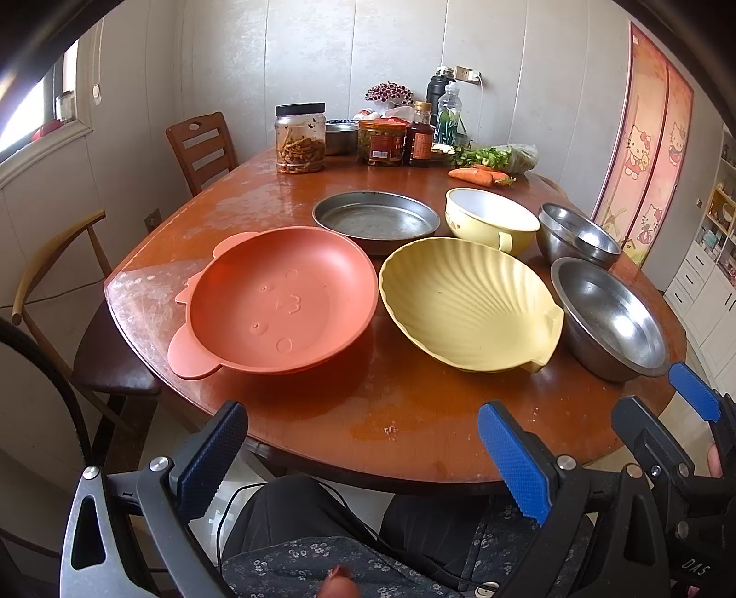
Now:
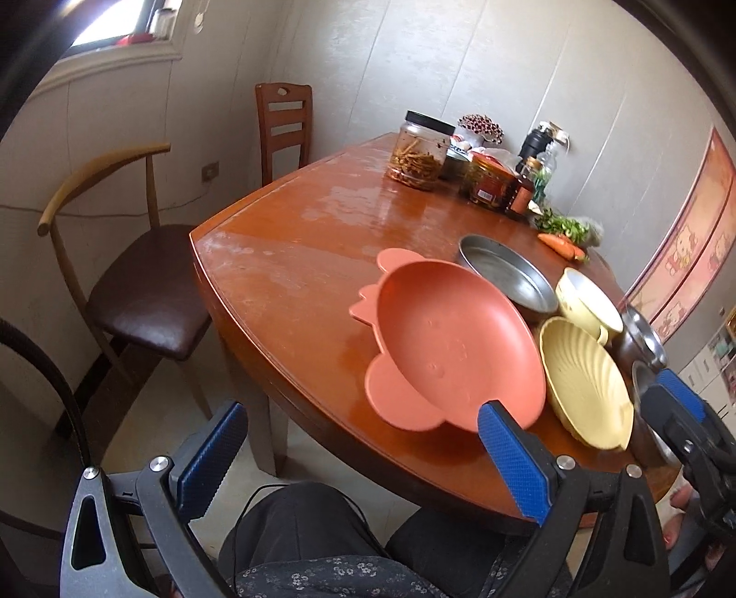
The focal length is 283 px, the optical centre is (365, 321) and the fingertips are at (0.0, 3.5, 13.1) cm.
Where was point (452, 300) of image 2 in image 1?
[290, 260]
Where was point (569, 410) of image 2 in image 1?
[449, 335]
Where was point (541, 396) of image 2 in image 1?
[365, 318]
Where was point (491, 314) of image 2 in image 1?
[328, 259]
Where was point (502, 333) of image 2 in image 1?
[339, 273]
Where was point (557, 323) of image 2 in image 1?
[426, 244]
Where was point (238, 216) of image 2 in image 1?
[137, 255]
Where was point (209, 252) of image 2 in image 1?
[113, 292]
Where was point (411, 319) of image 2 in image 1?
[246, 291]
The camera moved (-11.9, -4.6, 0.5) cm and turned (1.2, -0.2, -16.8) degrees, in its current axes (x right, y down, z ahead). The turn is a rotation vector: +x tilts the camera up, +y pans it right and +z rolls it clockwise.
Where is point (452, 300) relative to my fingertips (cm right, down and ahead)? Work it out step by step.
Match in image 1: (290, 260)
Lens distortion: small
With the camera's turn undone = (290, 260) rotated by (-1.2, 0.2, 16.8) degrees = (311, 247)
Parallax in x = 311 − 452 = -141 px
Pixels from centre = 311 − 365 = -54 px
Depth = (focal length × move right − pixels from centre × move ahead) / parallax = (283 × (-11.9) − (-54) × 0.5) / (-141) = (-3367.7 − (-27)) / (-141) = -3340.7 / (-141) = 23.7 cm
Right of the camera ≈ 7.6 cm
Down from the camera ≈ -1.9 cm
Offset = (right, down, depth) − fingertips = (7.6, -1.9, 23.7) − (0.0, 3.5, 13.1) = (7.6, -5.4, 10.6) cm
Would the fingertips close on that exact spot? no
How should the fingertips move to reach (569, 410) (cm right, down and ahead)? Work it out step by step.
Match in image 1: (449, 335)
Lens distortion: too large to triangulate
Depth ≈ 18.7 cm
Right of the camera ≈ 17.5 cm
Down from the camera ≈ 7.6 cm
Offset = (right, down, depth) − fingertips = (17.5, 7.6, 18.7) − (0.0, 3.5, 13.1) = (17.5, 4.1, 5.6) cm
Would the fingertips close on that exact spot? no
